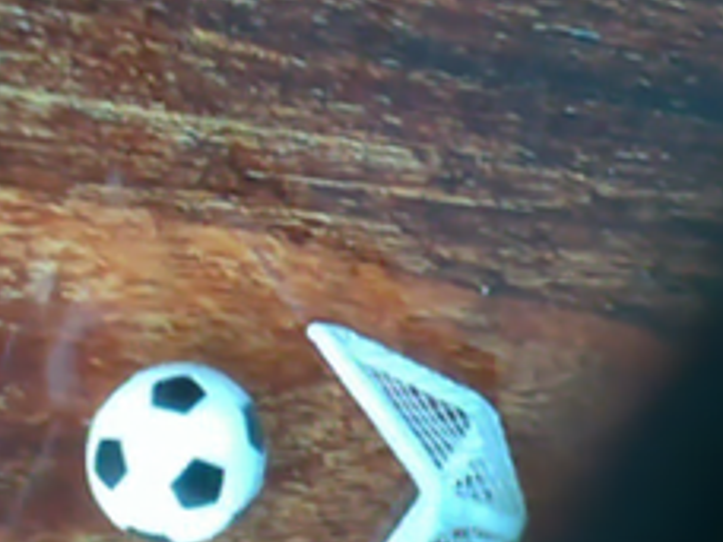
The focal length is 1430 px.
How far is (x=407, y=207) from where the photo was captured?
1.014ft

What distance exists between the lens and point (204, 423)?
27.6 cm

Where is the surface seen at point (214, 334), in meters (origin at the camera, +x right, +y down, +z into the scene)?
(-0.031, 0.013, 0.303)

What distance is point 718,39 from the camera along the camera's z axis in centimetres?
32.2

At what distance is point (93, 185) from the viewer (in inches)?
10.84

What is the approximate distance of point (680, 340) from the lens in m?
0.363

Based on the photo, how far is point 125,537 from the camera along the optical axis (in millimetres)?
318

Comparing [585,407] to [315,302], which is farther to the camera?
[585,407]

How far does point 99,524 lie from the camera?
1.029 feet

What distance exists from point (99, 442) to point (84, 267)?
0.034 metres

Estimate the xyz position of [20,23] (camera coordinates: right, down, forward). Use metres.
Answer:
(-0.061, -0.044, 0.255)

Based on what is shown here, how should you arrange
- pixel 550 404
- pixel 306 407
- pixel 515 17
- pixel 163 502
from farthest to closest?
pixel 550 404 > pixel 306 407 > pixel 515 17 > pixel 163 502

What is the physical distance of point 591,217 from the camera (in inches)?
13.03

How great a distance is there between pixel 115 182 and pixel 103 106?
0.64 inches

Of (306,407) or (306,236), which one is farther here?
(306,407)

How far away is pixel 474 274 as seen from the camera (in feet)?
1.066

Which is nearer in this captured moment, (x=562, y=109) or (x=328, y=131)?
(x=328, y=131)

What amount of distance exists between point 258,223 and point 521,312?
74 mm

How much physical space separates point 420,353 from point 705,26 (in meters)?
0.098

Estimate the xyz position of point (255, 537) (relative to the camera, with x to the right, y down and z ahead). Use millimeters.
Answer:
(-25, 62, 335)

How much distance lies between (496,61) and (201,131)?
66mm

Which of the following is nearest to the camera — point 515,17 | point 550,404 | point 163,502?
point 163,502

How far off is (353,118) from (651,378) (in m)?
0.120
